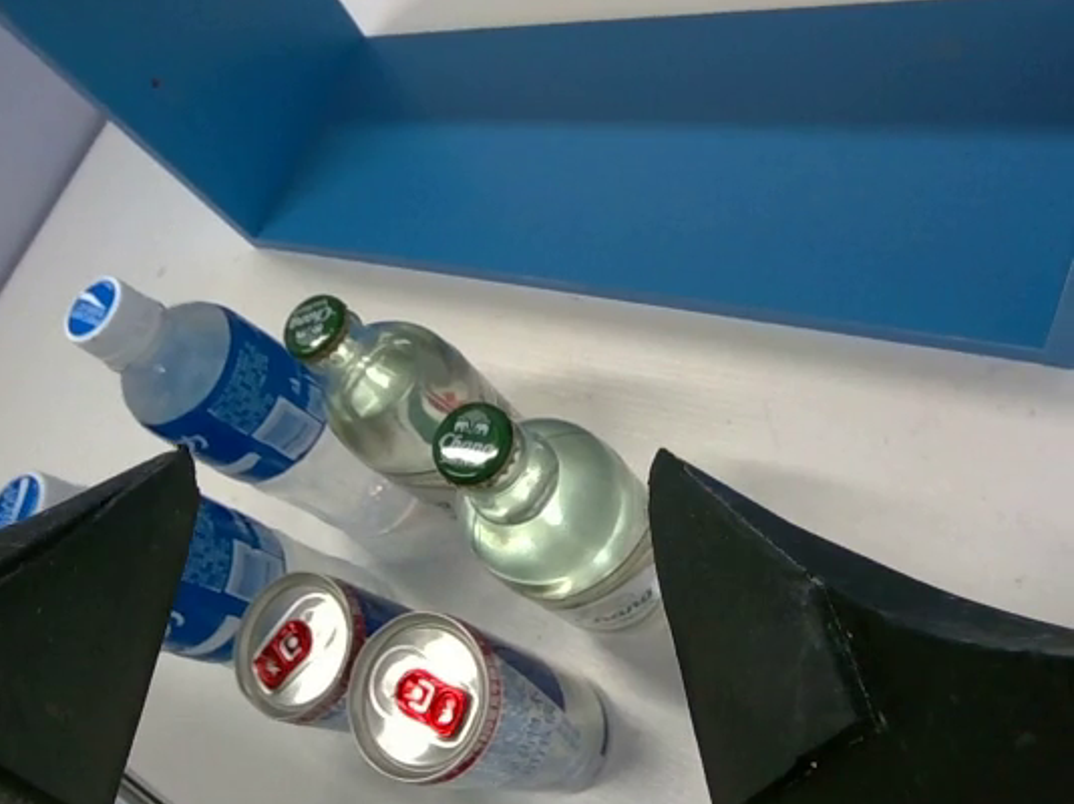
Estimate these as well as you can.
Q: Set the gripper width for the green cap @ (477, 435): how wide is it in mm? Tell me briefly.
A: roughly 25 millimetres
Q: How far off is the blue-labelled bottle @ (240, 555) from whoever took this picture in mm? Tell me briefly.
A: The camera is 319 millimetres from the blue-labelled bottle @ (240, 555).
Q: Guess how far the Pocari Sweat bottle @ (214, 384) is from the lens. Give it in mm. Tell me briefly.
A: The camera is 318 millimetres from the Pocari Sweat bottle @ (214, 384).
